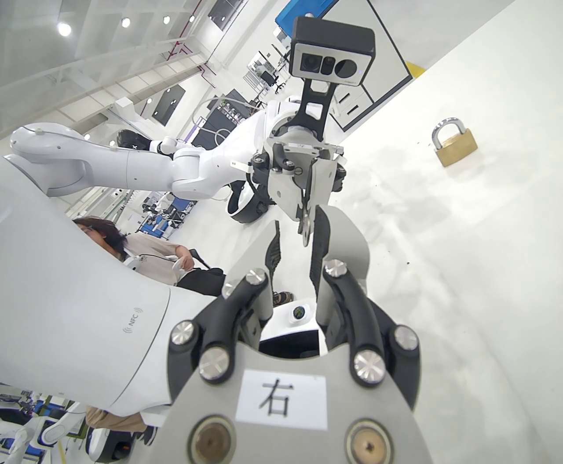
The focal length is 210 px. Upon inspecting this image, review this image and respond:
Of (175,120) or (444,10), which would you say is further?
(175,120)

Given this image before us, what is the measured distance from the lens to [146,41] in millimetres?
4364

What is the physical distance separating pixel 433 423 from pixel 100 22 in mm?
5605

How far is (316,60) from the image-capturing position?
0.545 ft

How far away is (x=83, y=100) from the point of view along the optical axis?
3581 mm

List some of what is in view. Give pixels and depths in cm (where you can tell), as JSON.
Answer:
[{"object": "small metal key", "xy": [305, 228]}, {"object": "brass padlock", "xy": [455, 142], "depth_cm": 26.2}]

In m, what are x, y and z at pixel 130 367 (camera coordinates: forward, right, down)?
(0.281, -0.231, 0.212)

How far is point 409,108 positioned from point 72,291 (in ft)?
2.139

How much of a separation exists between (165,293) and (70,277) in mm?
141

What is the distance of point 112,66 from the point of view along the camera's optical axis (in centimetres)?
390.7

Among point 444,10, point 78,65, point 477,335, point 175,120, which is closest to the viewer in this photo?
point 477,335

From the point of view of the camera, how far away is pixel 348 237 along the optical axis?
0.310 ft

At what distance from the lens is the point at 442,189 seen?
27.3cm

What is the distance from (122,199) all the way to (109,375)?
19.551ft

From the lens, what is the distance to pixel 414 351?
63mm

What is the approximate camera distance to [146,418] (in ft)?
1.076

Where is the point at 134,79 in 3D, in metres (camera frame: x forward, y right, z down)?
(4.468, -3.555, -3.269)

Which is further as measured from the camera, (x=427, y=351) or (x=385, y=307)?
(x=385, y=307)
